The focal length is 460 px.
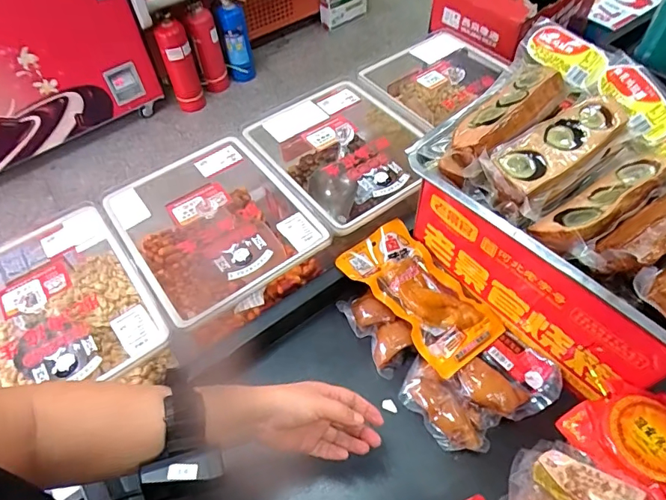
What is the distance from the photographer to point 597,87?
0.552 m

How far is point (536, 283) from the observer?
537 millimetres

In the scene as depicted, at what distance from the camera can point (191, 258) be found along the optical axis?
2.514 feet

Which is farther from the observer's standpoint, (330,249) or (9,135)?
(9,135)

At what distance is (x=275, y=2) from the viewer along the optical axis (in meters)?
1.856

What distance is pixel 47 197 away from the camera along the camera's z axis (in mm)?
1739

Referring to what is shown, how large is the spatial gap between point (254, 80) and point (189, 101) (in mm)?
299

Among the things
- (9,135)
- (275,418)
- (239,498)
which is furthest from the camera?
(9,135)

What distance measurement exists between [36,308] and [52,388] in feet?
0.792

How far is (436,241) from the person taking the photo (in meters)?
0.657

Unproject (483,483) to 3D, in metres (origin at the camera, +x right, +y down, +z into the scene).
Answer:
(0.175, 0.272, 0.531)

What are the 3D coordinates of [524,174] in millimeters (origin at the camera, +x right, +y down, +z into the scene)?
(206, -81, 492)

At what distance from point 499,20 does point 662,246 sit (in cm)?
60.7

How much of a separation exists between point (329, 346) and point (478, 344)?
203mm

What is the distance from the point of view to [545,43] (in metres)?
0.584

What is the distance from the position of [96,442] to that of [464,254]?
0.479 m

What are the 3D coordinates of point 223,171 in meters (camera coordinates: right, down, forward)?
(-0.180, -0.130, 0.750)

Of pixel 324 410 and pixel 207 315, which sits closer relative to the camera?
pixel 324 410

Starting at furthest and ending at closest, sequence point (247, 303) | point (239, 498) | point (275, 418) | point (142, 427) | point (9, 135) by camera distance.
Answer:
point (9, 135), point (247, 303), point (239, 498), point (275, 418), point (142, 427)

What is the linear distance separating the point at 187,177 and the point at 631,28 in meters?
0.954

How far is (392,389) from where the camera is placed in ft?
2.042

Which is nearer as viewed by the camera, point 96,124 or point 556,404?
point 556,404

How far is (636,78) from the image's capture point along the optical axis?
53.3cm
